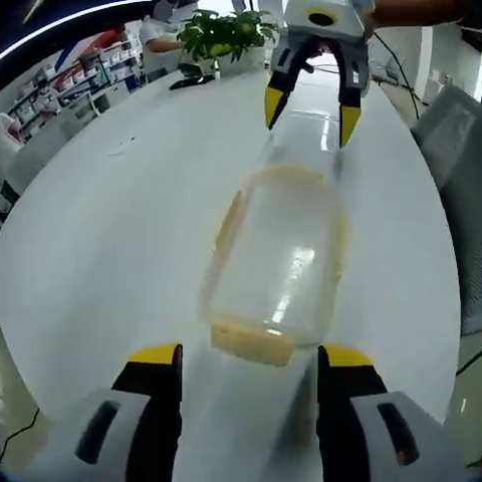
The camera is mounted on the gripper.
Input: Work out how far the container at pixel column 267, row 298 is from the camera's viewpoint. Answer in metres.
Output: Around 0.171 m
Input: For a 0.047 m opening, is the container at pixel column 267, row 298 narrow enough?
Output: No
